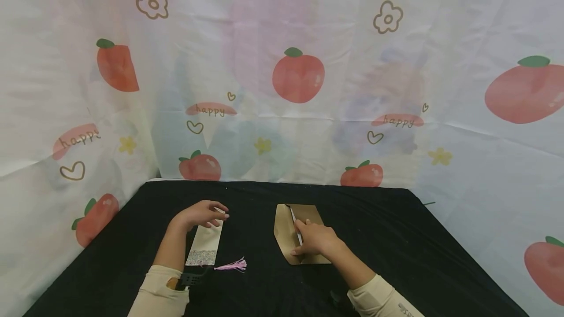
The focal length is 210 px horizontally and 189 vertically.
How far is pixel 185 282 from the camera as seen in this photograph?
0.402 m

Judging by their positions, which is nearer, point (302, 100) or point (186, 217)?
point (186, 217)

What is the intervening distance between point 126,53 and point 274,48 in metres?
0.453

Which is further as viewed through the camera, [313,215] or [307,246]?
[313,215]

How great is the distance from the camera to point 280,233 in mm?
594

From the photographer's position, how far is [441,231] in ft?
2.077

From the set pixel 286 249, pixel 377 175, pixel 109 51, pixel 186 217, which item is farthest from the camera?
pixel 377 175

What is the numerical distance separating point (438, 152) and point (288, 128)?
51.5 cm

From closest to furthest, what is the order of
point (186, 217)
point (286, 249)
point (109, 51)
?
point (186, 217) < point (286, 249) < point (109, 51)

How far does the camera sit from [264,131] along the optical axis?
71.3 cm

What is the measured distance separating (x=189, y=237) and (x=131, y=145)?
414 mm

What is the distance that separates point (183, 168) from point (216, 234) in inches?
13.03

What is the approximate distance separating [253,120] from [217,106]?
0.122 m

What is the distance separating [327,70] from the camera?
0.613 meters

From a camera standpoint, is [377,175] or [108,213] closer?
[108,213]

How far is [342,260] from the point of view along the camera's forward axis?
0.416 metres

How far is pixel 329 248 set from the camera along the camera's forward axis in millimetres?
437

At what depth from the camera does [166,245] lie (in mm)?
421

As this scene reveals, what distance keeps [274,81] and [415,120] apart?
0.467 metres

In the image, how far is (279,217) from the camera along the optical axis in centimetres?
64.4

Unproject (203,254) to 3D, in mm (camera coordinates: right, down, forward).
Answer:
(-172, 266, 535)

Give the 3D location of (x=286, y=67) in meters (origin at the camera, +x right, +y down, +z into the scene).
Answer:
(0.043, -0.293, 0.613)

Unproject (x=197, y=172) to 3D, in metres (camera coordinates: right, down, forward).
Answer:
(-0.282, 0.056, 0.804)
